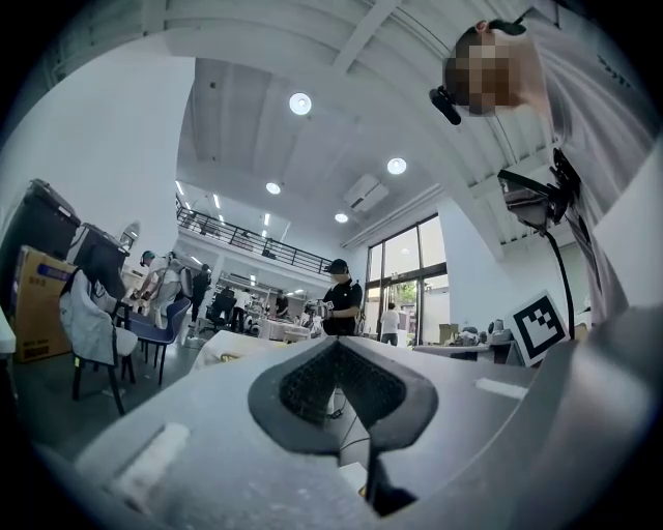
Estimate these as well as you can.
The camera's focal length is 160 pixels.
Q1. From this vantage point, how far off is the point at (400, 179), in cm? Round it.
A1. Roughly 474 cm.

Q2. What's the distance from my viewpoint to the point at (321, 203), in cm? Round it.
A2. Roughly 642 cm.

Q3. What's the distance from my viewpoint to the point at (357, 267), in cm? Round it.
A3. Roughly 685 cm.

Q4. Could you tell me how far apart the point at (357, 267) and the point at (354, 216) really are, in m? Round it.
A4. Roughly 2.22 m.

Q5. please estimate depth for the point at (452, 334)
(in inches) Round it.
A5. Roughly 96 in.

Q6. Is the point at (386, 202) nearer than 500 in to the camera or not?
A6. Yep.

